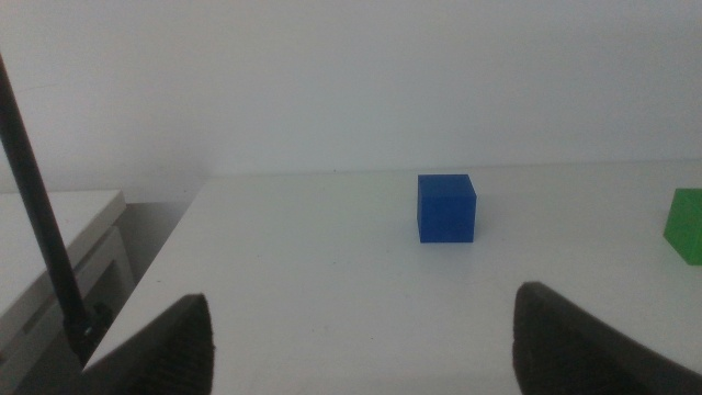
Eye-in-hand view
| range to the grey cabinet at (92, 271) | 58.1 centimeters. |
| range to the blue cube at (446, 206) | 46.4 centimeters. |
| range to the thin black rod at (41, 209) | 43.9 centimeters. |
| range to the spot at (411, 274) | 44.0 centimeters. |
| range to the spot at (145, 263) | 73.1 centimeters. |
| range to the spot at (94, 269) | 58.7 centimeters. |
